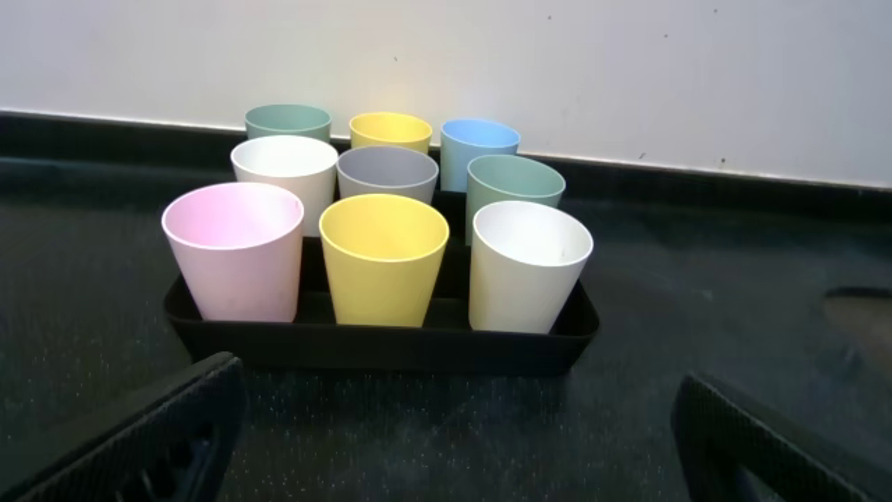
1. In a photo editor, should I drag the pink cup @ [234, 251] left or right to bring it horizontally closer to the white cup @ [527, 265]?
right
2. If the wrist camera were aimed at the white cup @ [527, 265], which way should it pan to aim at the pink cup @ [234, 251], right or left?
left
